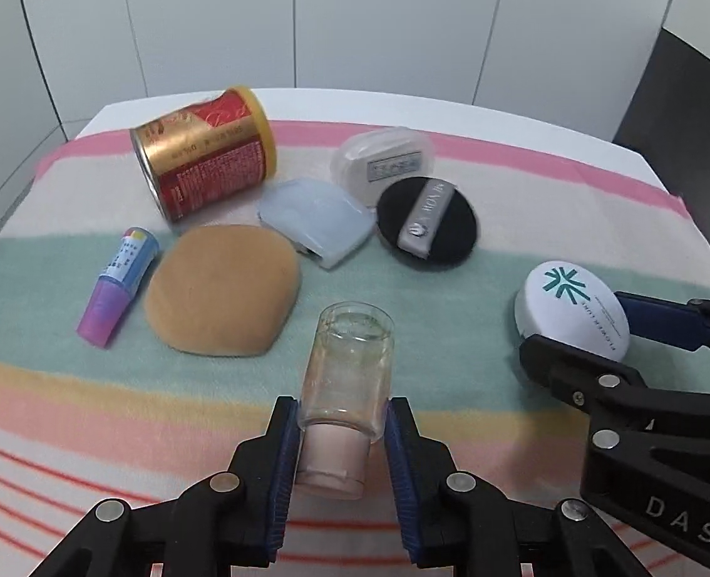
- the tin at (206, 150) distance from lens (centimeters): 15.3
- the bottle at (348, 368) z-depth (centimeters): 11.3
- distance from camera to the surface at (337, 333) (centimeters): 12.1
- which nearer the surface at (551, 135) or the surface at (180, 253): surface at (180, 253)
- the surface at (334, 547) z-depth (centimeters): 10.5
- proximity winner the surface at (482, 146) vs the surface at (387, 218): surface at (387, 218)
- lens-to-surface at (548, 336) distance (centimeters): 12.9
